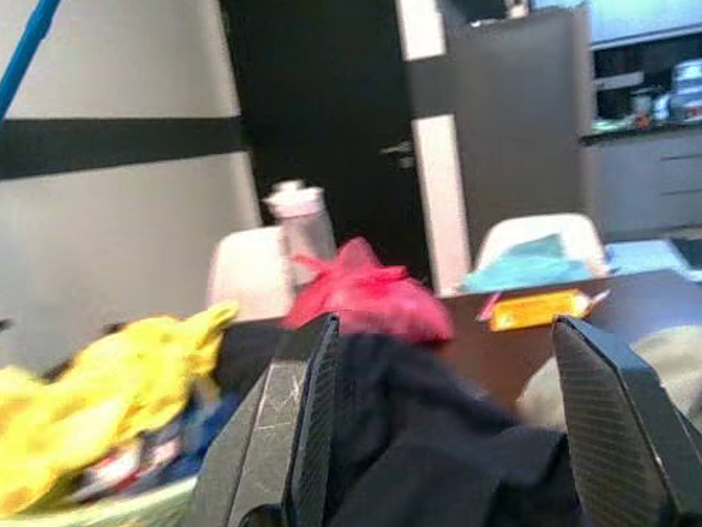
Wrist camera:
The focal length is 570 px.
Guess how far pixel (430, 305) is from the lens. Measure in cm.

roughly 72.1 cm

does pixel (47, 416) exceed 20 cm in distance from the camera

yes

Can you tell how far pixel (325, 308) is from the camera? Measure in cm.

roughly 69.2 cm

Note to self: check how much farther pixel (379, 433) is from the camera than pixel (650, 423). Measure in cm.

roughly 29.0 cm

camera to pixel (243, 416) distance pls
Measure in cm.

roughly 8.1 cm

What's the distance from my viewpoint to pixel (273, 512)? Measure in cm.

roughly 6.8 cm

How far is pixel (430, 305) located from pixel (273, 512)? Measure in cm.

roughly 66.2 cm

